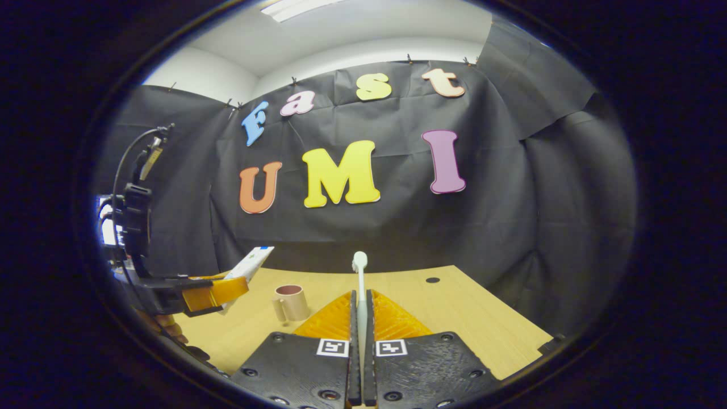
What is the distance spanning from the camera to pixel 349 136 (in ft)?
2.735

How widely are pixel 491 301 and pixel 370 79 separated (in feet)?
4.281

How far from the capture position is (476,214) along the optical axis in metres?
0.678

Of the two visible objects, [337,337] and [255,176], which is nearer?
[337,337]

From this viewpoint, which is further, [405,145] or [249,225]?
[249,225]

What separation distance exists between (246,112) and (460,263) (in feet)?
6.051

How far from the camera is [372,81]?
32.18 inches

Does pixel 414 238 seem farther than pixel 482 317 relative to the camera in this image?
Yes

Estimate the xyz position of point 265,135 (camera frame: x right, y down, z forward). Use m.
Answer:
(-0.645, -0.545, 0.961)

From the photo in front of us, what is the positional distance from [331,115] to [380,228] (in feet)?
2.406

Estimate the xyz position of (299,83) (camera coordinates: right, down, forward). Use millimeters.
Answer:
(-479, -1042, 949)

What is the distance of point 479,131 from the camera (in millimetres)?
652

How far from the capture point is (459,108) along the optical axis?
2.213ft

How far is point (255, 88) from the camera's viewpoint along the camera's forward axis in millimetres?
1085

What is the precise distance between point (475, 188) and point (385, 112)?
60.5cm

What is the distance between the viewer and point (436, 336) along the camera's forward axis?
62 millimetres

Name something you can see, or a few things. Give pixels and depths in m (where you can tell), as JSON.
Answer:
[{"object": "tube", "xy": [248, 265]}, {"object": "desktop", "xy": [471, 318], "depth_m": 0.312}, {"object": "cup", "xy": [291, 301], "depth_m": 0.369}, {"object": "pale toothbrush", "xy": [360, 272]}]

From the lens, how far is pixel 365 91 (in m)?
0.831
